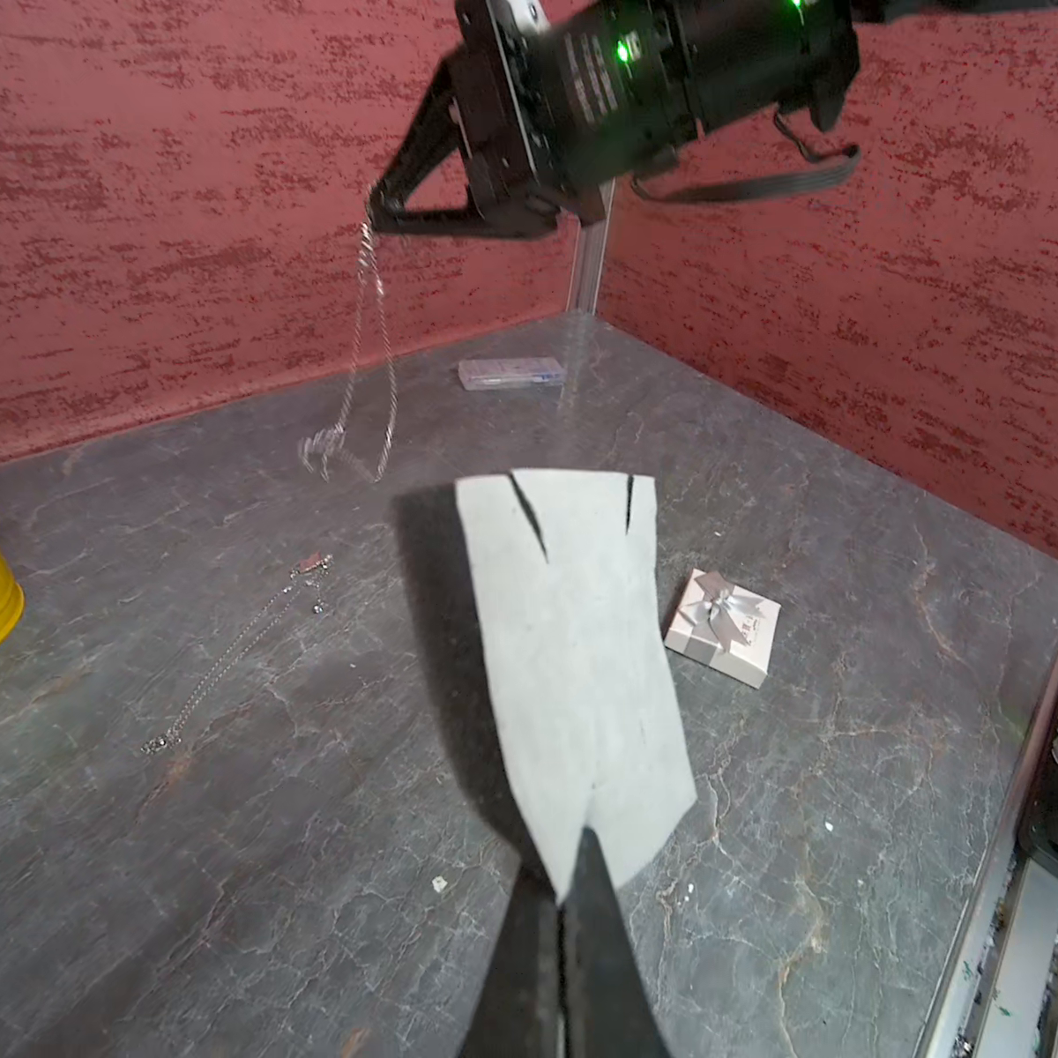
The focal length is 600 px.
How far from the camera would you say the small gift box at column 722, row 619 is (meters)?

The depth is 0.453 meters.

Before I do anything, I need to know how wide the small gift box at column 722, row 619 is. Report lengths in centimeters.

Best guess: 7.4 centimeters.

